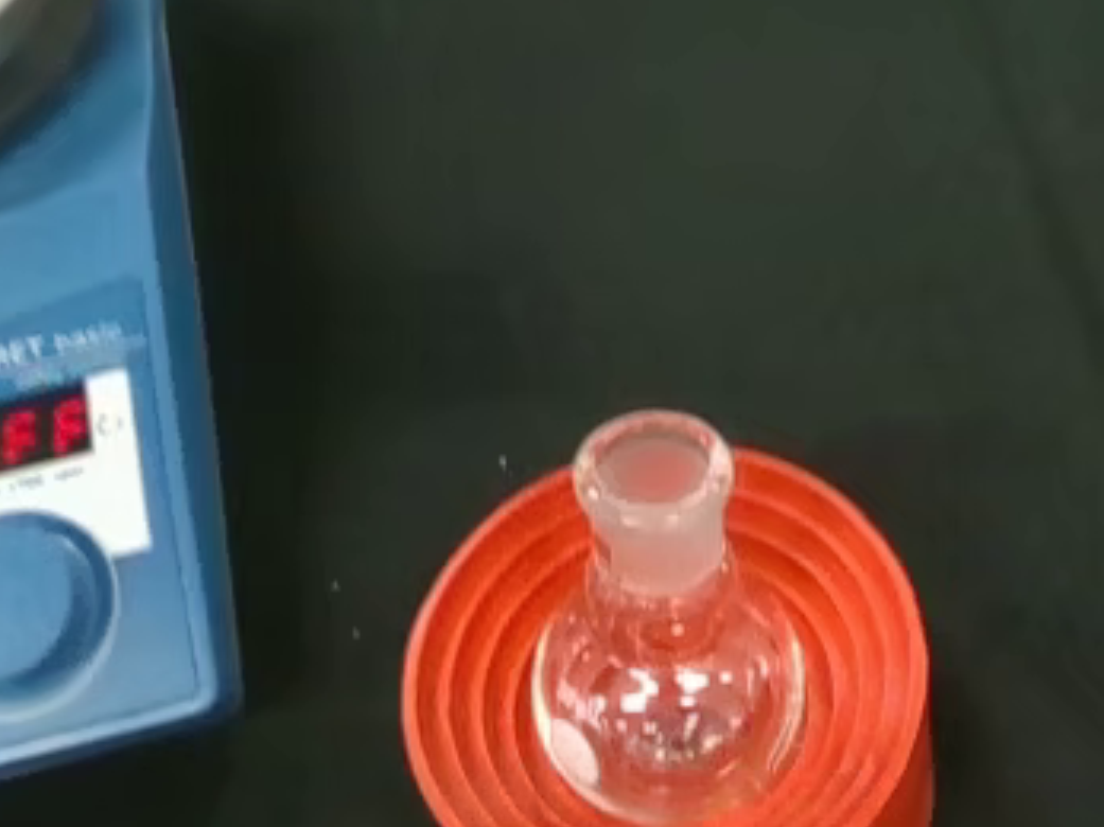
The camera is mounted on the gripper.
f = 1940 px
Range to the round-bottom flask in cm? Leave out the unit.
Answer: 33.9
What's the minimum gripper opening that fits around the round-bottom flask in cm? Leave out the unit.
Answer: 4.2
